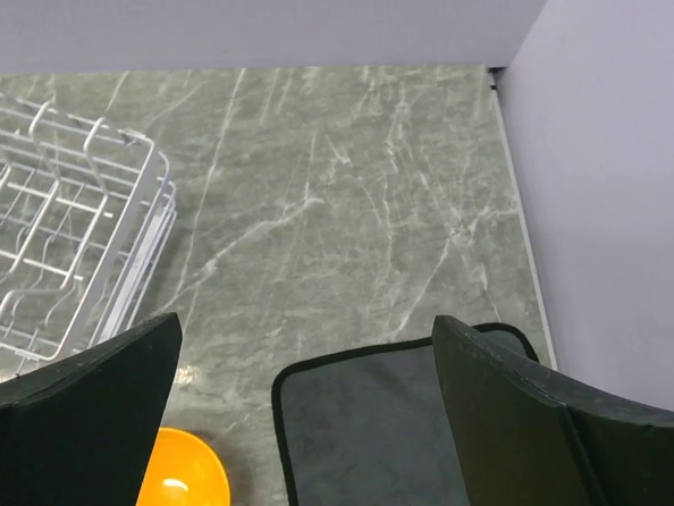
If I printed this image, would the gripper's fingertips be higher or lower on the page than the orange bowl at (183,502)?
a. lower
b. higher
b
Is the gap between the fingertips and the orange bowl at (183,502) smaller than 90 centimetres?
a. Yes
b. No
a
